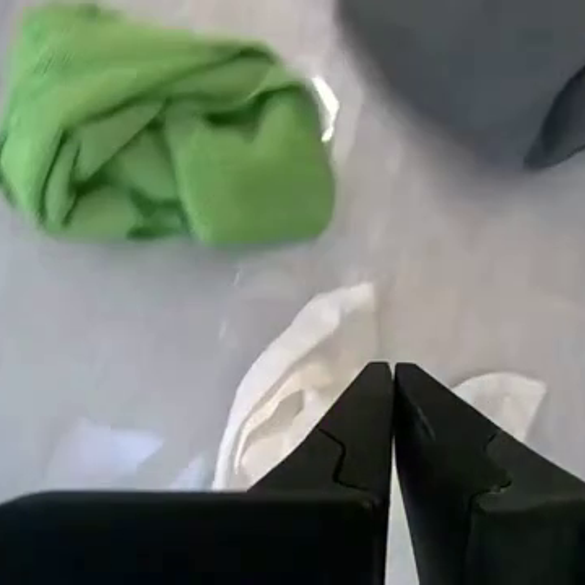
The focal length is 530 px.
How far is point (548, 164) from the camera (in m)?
0.32
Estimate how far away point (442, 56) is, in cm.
30.6
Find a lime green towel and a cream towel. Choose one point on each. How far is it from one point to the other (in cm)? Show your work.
Lime green towel: pixel (158, 147), depth ≈ 24.2 cm
Cream towel: pixel (288, 382), depth ≈ 29.3 cm
Gap across the image ≈ 12.9 cm
Depth gap = 29.3 − 24.2 = 5.1 cm
Straight-line distance = √(gap across the image² + depth gap²) = √(12.9² + 5.1²) = 13.9 cm
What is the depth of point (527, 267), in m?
0.32
